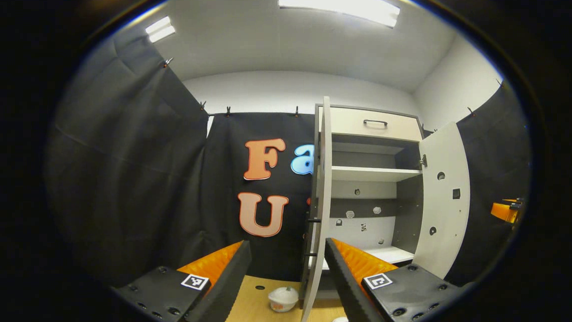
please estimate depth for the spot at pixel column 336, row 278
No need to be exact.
It's about 4 inches away.
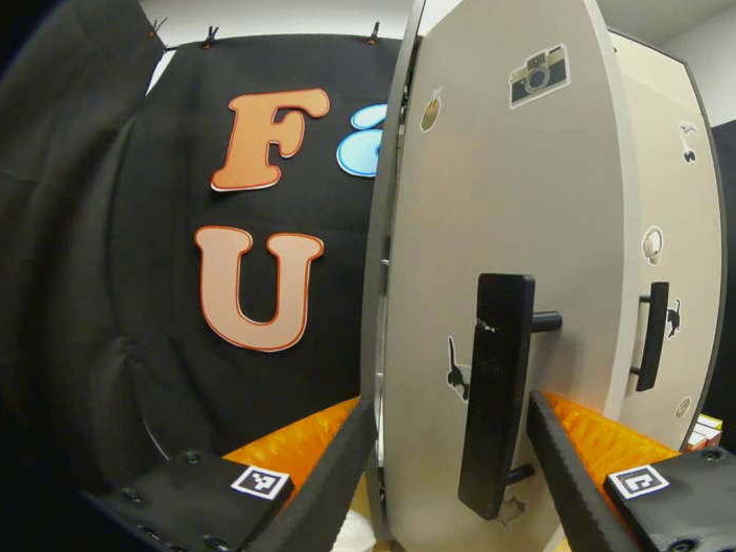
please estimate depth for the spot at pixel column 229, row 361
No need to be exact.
It's about 30 inches away.
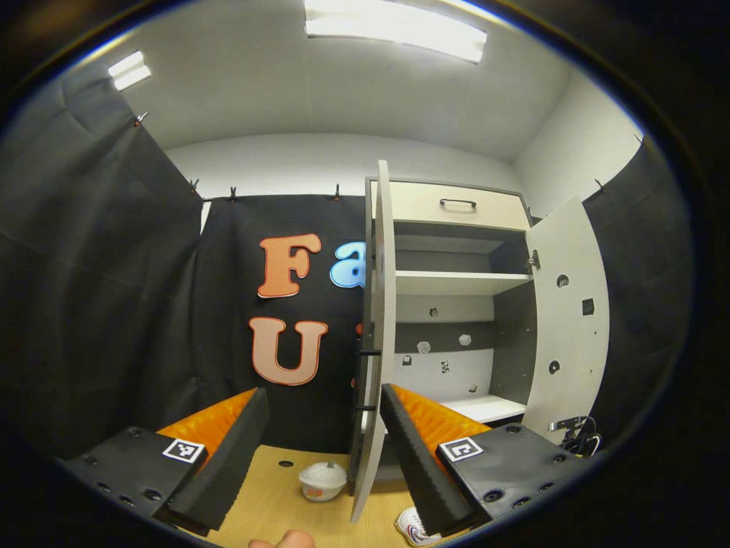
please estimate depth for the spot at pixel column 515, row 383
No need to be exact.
It's about 24 inches away.
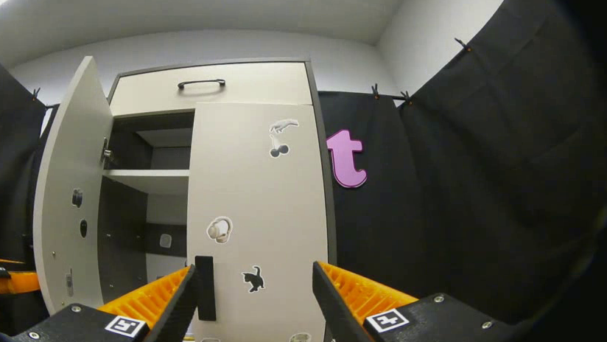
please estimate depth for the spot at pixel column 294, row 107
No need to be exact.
It's about 20 inches away.
